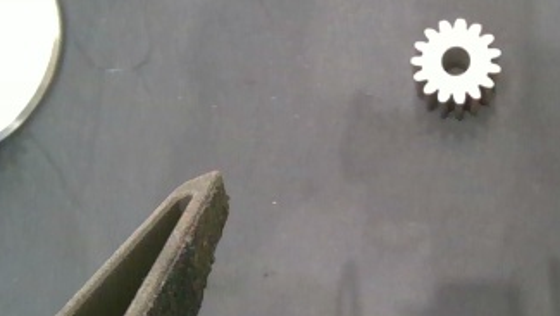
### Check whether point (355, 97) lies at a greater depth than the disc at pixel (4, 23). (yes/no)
no

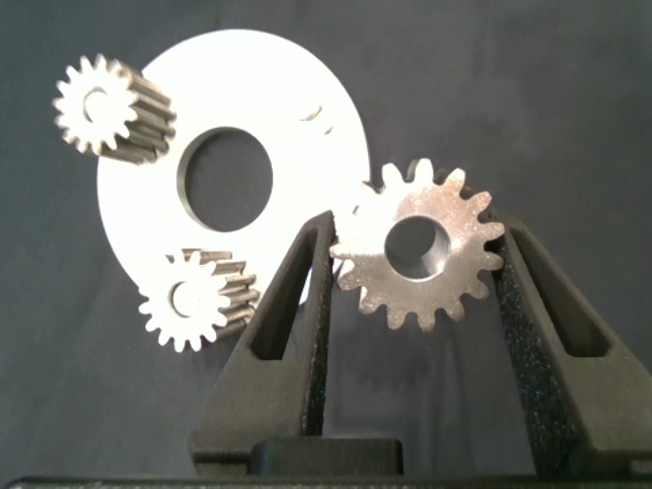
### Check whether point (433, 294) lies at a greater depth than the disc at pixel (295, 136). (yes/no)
no

